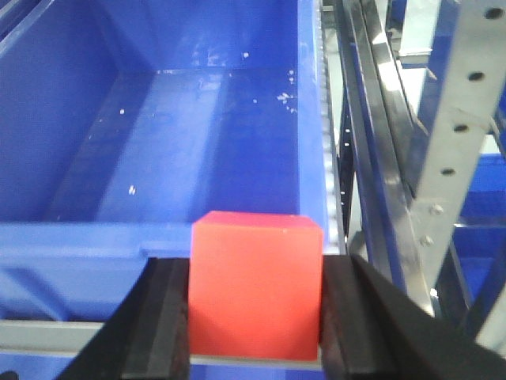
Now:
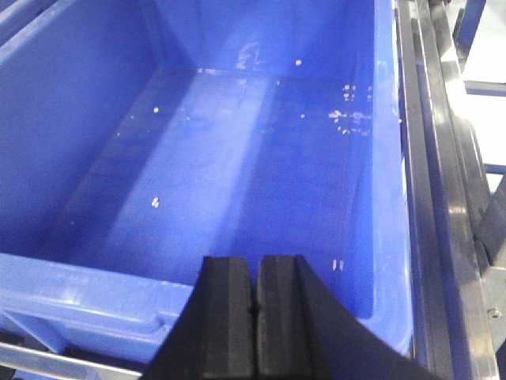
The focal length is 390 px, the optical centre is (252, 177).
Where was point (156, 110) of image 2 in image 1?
[122, 112]
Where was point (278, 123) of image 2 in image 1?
[234, 110]
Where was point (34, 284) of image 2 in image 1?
[42, 240]
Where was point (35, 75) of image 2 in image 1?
[10, 89]
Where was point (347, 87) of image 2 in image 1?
[291, 72]
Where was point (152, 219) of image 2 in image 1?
[131, 204]
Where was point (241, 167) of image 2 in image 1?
[205, 151]
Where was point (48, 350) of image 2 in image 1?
[52, 320]
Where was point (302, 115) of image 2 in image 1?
[254, 101]
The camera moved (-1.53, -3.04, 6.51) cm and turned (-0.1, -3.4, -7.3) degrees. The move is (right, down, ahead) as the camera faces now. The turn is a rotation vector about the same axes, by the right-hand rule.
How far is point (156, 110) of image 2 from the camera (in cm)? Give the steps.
Same point in image 1: (122, 112)
Lens distortion: small
Corrected for the turn = (122, 112) rotated by (0.1, 3.4, 7.3) degrees = (156, 98)
Disparity in y = 98 - 110 = -12 px
Pixels from centre = 98 - 177 = -79 px
Depth = (focal length * move down - pixels from centre * move ahead) / disparity = (390 * (-3.04) - (-79) * 6.51) / (-12) = (-1185.6 - (-514.29)) / (-12) = -671.31 / (-12) = 55.9 cm
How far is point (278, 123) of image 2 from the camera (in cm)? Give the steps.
Same point in image 1: (234, 110)
Lens distortion: small
Corrected for the turn = (234, 110) rotated by (0.1, 3.4, 7.3) degrees = (266, 109)
Disparity in y = 109 - 123 = -14 px
Pixels from centre = 109 - 177 = -68 px
Depth = (focal length * move down - pixels from centre * move ahead) / disparity = (390 * (-3.04) - (-68) * 6.51) / (-14) = (-1185.6 - (-442.68)) / (-14) = -742.92 / (-14) = 53.1 cm
